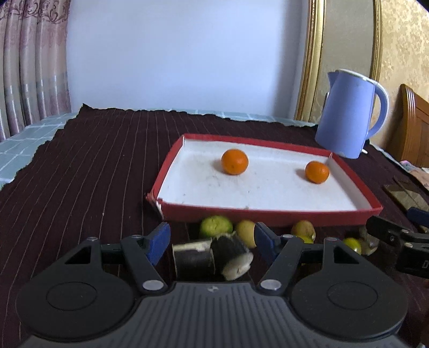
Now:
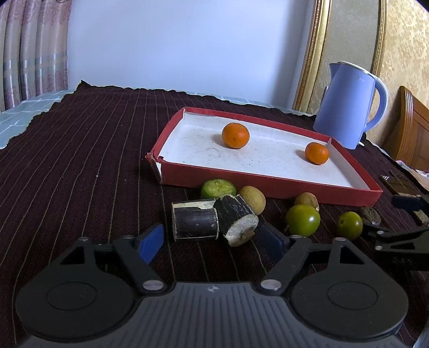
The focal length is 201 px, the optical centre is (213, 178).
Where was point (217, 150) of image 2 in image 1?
[217, 178]
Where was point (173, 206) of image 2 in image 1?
[173, 248]
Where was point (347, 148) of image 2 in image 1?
[349, 159]
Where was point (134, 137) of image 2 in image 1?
[136, 168]
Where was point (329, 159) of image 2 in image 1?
[330, 176]
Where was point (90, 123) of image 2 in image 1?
[93, 153]
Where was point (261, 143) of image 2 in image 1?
[261, 165]
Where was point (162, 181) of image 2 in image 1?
[164, 219]
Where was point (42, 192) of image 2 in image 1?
[53, 231]
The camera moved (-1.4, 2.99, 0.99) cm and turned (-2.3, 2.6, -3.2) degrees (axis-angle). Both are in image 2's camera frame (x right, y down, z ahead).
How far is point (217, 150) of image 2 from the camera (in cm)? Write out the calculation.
Match in image 1: (217, 178)
Lens distortion: small
Corrected for the turn = (217, 178) rotated by (2.3, -2.6, 3.2) degrees = (208, 170)
Disparity in y = 170 - 150 = 20 px
Pixels from centre = 170 - 178 = -8 px
Depth = (focal length · move down - pixels from centre · move ahead) / disparity = (201 · 2.99 - (-8) · 0.99) / 20 = (600.99 - (-7.92)) / 20 = 608.91 / 20 = 30.4 cm
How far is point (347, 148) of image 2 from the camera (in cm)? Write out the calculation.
Match in image 1: (349, 159)
Lens distortion: too large to triangulate
Depth ≈ 45.7 cm
